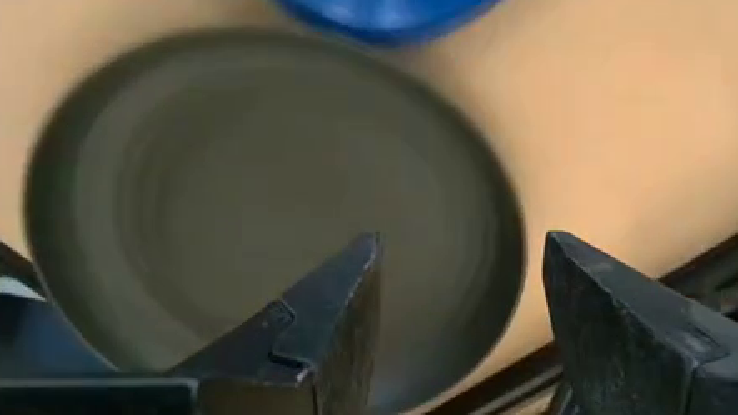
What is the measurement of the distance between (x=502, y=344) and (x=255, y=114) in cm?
22.0

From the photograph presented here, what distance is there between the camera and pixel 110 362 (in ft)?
1.157

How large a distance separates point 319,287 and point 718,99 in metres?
0.279

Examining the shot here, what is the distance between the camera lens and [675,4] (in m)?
0.246

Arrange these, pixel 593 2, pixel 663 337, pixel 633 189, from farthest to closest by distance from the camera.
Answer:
pixel 633 189
pixel 593 2
pixel 663 337

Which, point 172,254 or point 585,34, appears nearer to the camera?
point 585,34

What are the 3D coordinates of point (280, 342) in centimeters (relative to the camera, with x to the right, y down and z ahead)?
(-1.0, 1.6, 6.6)

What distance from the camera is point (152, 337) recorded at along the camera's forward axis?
0.357 metres

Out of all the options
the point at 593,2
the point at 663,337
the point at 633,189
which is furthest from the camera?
the point at 633,189

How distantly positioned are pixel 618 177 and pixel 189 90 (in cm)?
23.9

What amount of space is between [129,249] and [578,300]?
306 millimetres

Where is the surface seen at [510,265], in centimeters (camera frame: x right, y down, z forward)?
(8.4, 3.5, 31.9)

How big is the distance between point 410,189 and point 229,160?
0.335ft

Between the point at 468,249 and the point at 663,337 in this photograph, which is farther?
the point at 468,249

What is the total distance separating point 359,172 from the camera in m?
0.308

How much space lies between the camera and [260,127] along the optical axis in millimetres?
294

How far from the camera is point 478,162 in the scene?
292 millimetres

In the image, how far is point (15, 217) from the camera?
13.46 inches

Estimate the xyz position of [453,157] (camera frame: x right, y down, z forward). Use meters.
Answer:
(0.047, -0.027, 0.294)

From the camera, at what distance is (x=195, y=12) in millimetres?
268

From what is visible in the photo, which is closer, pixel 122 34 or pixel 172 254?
pixel 122 34

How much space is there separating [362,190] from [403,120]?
0.052 meters

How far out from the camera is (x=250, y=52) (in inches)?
10.46
